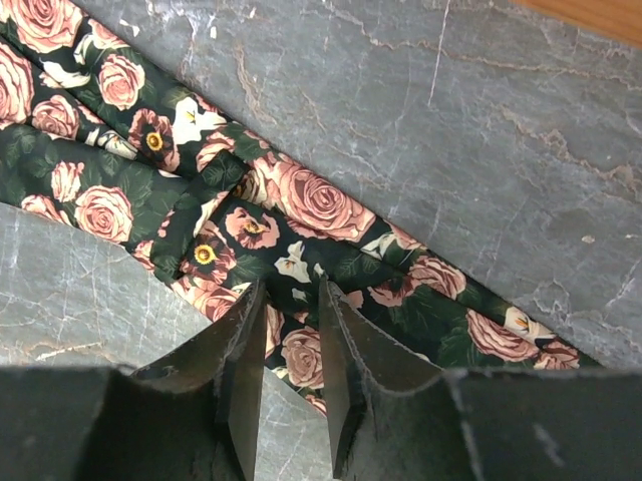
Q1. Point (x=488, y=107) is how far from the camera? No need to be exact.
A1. 146 mm

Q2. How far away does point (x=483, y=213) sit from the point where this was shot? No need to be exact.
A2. 148 mm

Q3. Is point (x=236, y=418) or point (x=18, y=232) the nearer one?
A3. point (x=236, y=418)

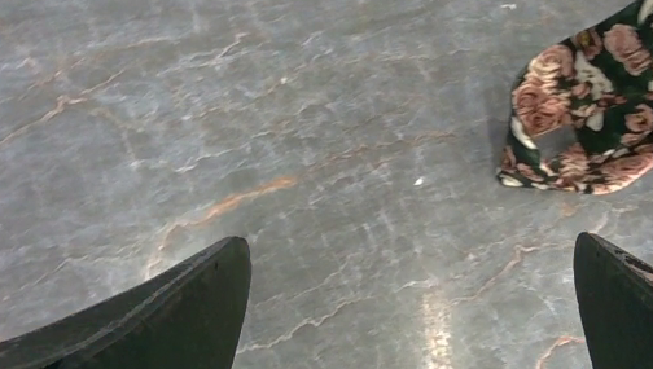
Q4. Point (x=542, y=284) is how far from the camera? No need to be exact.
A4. 355 mm

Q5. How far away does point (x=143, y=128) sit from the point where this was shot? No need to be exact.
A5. 345 mm

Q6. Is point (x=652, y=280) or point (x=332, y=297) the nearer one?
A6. point (x=652, y=280)

